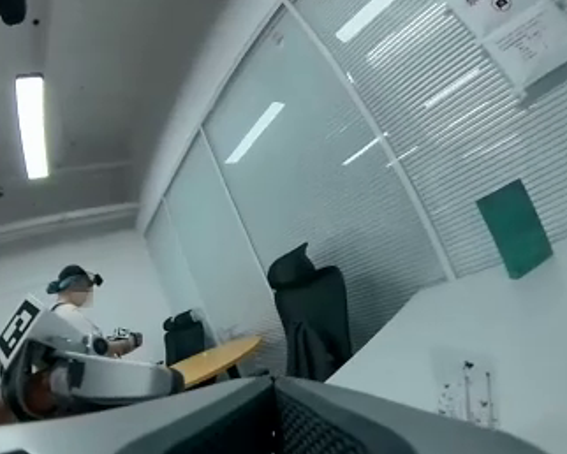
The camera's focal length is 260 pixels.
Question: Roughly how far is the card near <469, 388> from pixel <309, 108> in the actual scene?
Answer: roughly 1.38 metres

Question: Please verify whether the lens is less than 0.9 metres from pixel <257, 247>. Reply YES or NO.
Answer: NO

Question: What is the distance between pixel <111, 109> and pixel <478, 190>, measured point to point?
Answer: roughly 3.65 metres

